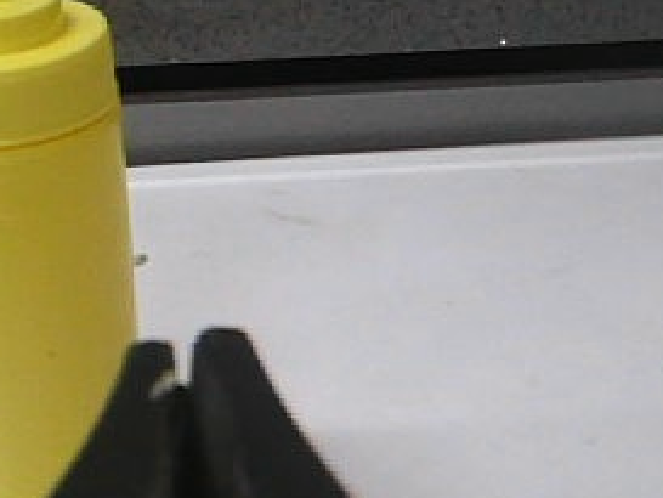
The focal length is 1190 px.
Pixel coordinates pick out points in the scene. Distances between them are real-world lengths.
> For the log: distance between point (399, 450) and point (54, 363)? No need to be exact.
14 cm
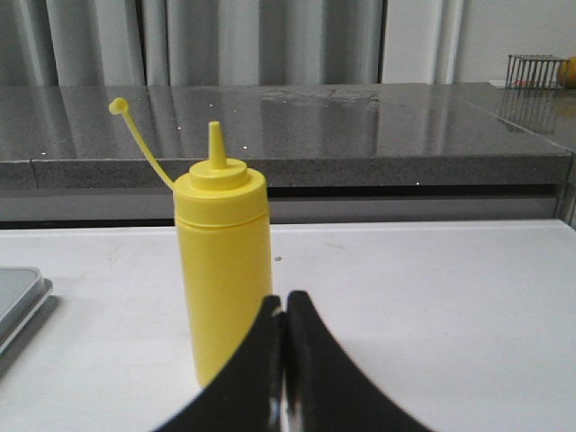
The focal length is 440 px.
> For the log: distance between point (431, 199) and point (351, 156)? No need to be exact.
12 cm
